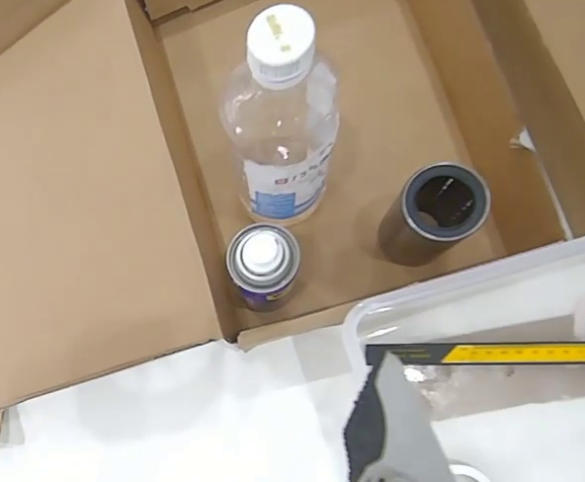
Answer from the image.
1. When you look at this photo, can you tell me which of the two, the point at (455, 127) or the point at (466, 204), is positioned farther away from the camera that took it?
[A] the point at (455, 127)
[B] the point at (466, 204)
[A]
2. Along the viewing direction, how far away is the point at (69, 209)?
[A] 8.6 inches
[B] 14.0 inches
[B]
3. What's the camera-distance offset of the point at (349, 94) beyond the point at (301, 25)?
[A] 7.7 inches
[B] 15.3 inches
[A]
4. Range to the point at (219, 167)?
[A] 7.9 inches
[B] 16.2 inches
[B]
